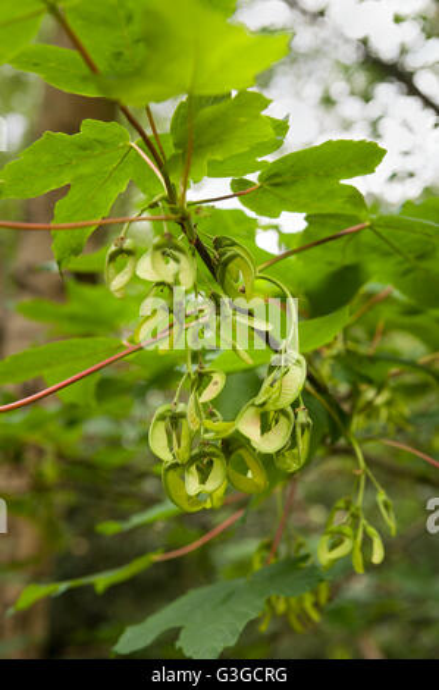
**Question:** Does the width of the hanging fruit cluster at (197, 420) exceed 5 inches?
**Answer:** no

**Question:** How distant is the hanging fruit cluster at (197, 420) from the seed pod at (297, 445), in inches?
**Answer:** Around 1.7 inches.

**Question:** Looking at this photo, what's the depth of the hanging fruit cluster at (197, 420), in inches?
**Answer:** It's 13.3 inches away.

**Question:** What is the depth value of the seed pod at (297, 445), in inches?
**Answer:** That's 13.7 inches.

